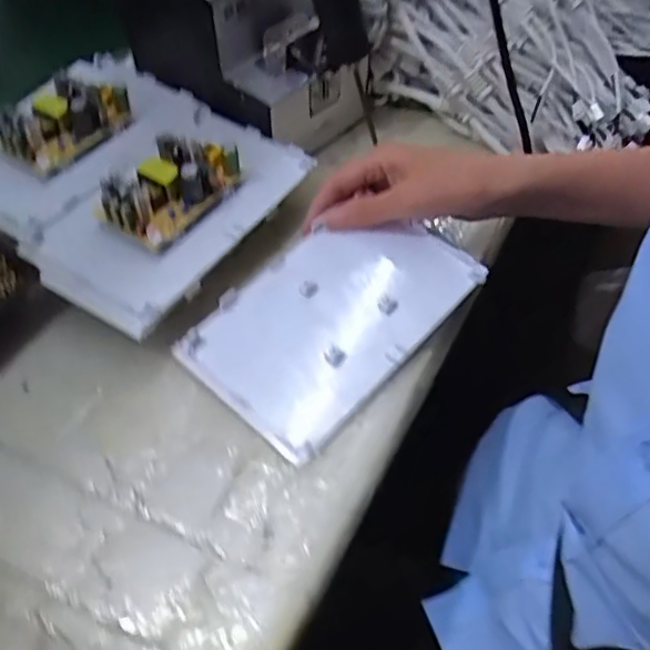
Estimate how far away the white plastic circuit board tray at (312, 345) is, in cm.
46.7
